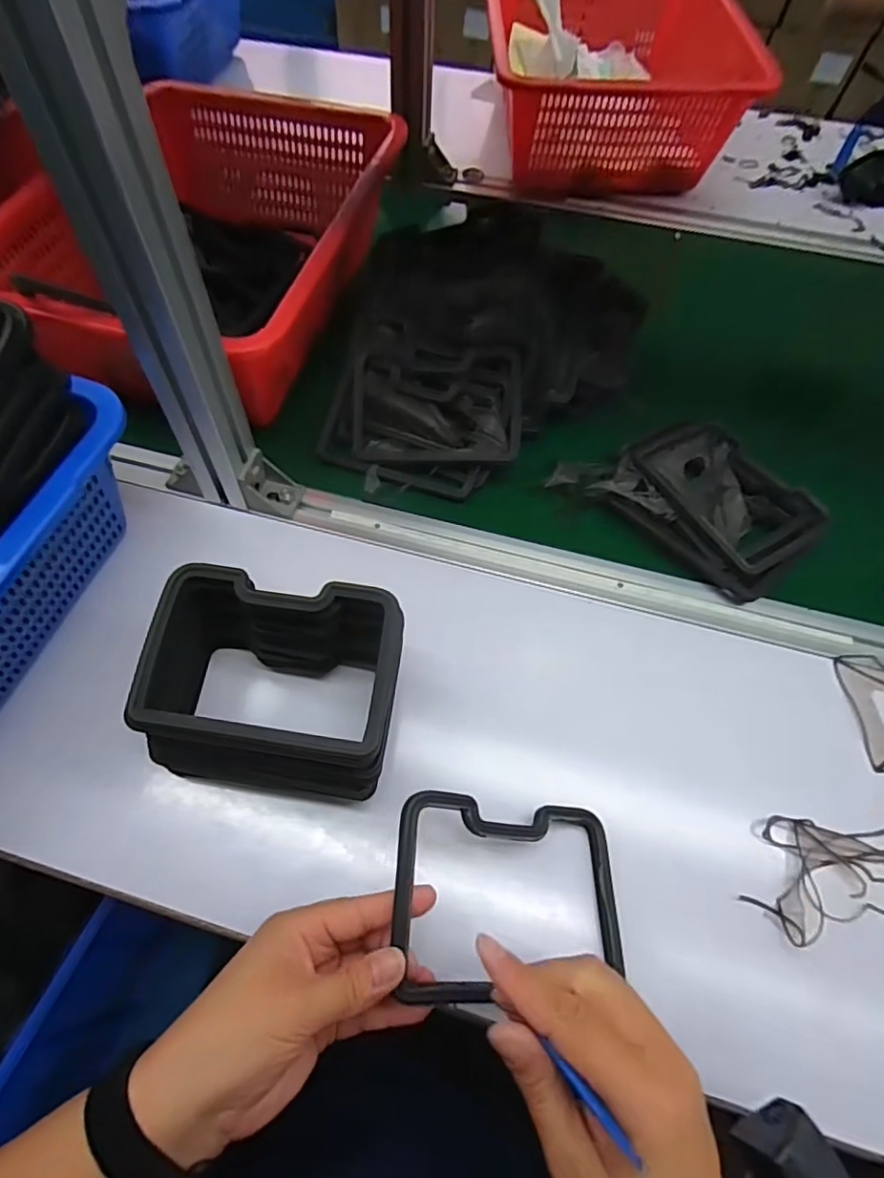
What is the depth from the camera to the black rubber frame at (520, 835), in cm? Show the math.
Edges: (392, 903), (616, 903)
True size across the view ≈ 13.0 cm
Apparent size = 616 − 392 = 224 px
Focal length ≈ 560 px
Distance from the camera = focal length × true size / apparent size = 560 × 13.0 / 224 = 32.5 cm
